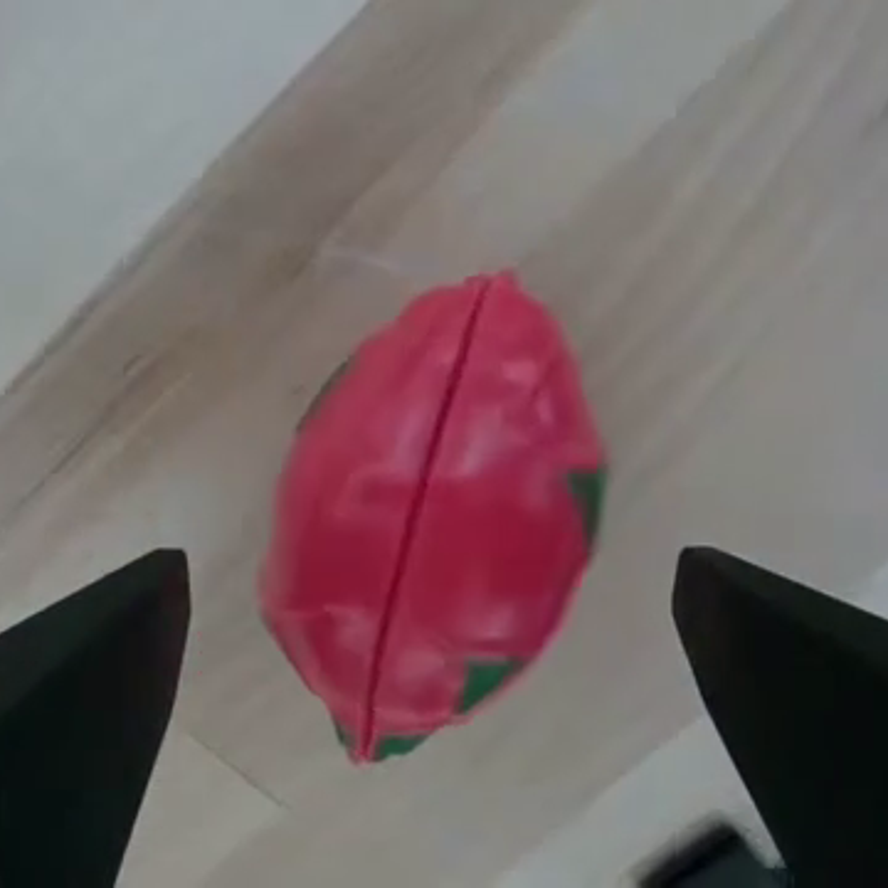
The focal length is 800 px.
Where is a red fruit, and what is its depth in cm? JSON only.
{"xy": [445, 469], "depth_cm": 9.8}
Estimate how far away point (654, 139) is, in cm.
13.1
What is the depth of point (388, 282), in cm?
13.6
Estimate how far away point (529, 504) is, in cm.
10.0
